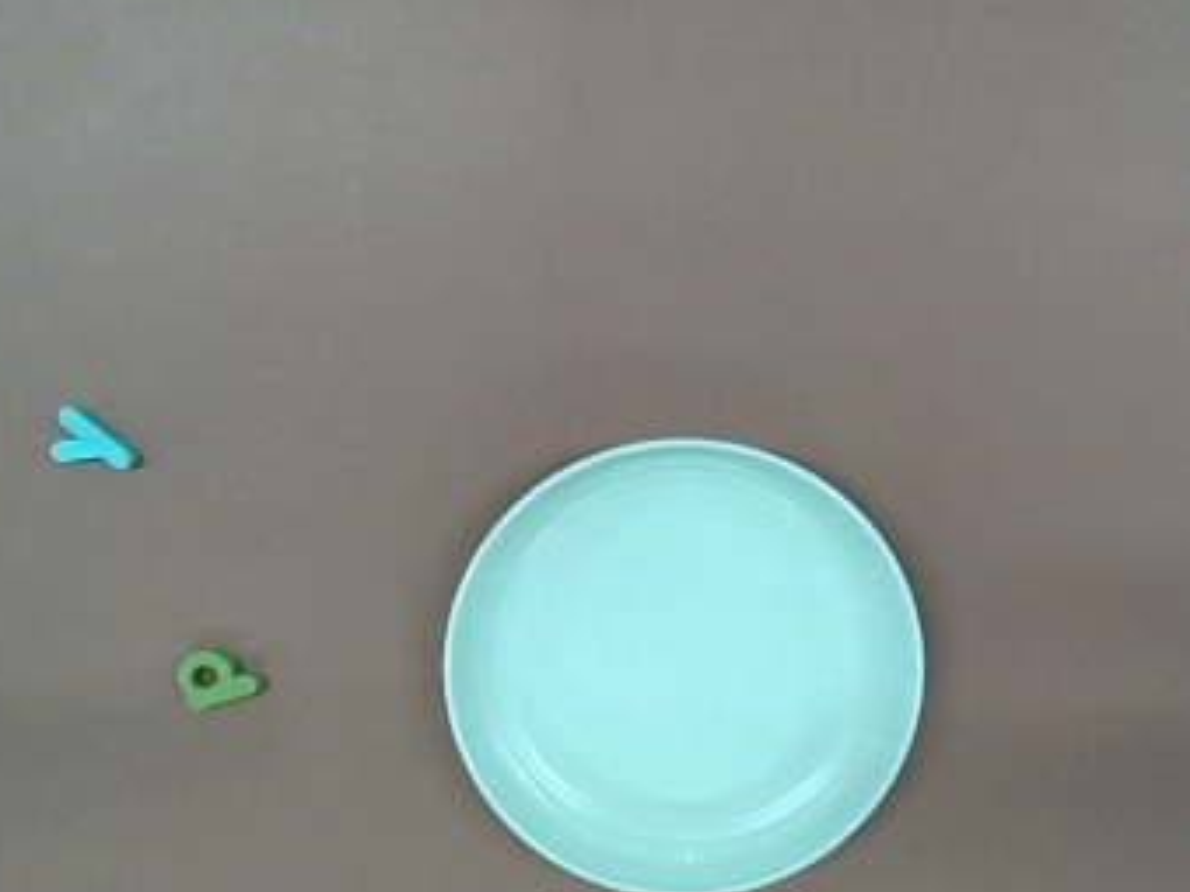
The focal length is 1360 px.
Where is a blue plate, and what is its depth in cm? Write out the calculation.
Pixel: (680, 648)
Edge pixels: (446, 669), (922, 669)
Apparent size = 922 - 446 = 476 px
Physical size ≈ 19.8 cm
Depth = focal length × physical size / apparent size = 1360 × 19.8 / 476 = 56.6 cm
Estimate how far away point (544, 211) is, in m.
0.553
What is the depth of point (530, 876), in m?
0.602
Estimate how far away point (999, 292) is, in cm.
56.1
